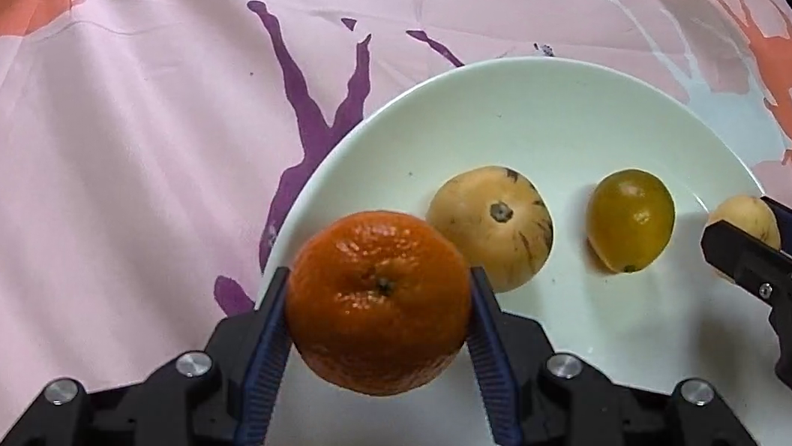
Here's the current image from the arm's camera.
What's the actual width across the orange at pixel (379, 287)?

Looks like 4.2 cm.

